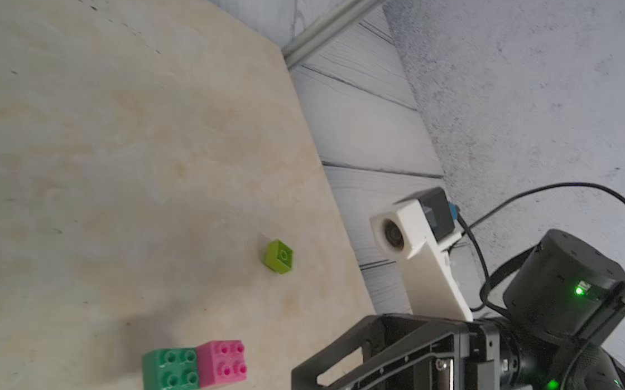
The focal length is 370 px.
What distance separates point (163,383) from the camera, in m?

0.268 metres

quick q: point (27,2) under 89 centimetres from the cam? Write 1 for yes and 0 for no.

1

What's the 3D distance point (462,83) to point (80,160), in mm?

623 millimetres

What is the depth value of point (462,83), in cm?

71.9 centimetres

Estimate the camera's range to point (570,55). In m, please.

0.627 metres

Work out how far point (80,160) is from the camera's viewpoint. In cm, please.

36.3 centimetres

